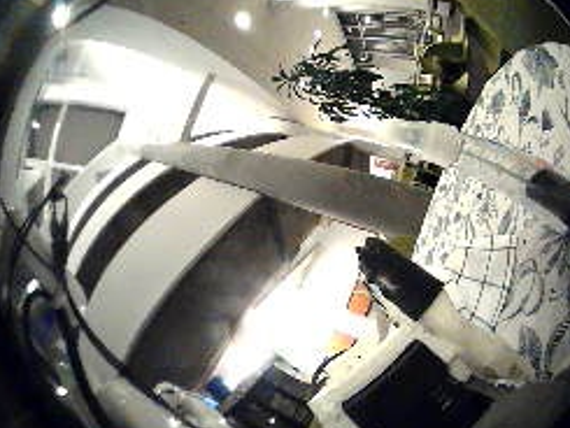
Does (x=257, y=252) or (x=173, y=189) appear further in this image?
(x=173, y=189)

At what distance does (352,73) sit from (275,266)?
329.4 cm

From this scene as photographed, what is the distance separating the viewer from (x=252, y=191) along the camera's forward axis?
2.651 metres

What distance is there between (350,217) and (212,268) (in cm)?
174.5

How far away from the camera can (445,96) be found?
3.310 feet

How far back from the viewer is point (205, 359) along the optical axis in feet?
7.464

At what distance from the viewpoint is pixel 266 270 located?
126.77 inches

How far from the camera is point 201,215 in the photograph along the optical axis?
2336 mm

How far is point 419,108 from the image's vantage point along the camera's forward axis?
1205 mm

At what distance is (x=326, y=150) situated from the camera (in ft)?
13.318

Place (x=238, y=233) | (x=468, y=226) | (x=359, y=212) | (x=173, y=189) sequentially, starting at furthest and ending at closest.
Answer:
(x=173, y=189) > (x=238, y=233) > (x=359, y=212) > (x=468, y=226)

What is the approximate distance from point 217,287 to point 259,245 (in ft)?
2.959

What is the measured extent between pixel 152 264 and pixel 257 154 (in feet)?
6.462

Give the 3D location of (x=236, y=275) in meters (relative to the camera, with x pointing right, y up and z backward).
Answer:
(-0.725, -0.893, -2.503)

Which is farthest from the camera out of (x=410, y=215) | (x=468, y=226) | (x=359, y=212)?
(x=359, y=212)

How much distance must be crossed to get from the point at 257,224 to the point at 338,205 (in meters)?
1.245

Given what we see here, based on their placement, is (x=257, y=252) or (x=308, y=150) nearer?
(x=257, y=252)

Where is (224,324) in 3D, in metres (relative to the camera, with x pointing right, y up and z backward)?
(-1.021, -1.772, -2.549)

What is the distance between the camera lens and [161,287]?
1.551 meters

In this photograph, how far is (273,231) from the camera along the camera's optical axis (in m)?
3.033

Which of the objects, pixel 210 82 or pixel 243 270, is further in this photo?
pixel 210 82

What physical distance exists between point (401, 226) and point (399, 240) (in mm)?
312

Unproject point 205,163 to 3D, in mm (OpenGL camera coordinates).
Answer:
(-1435, 887, -3032)
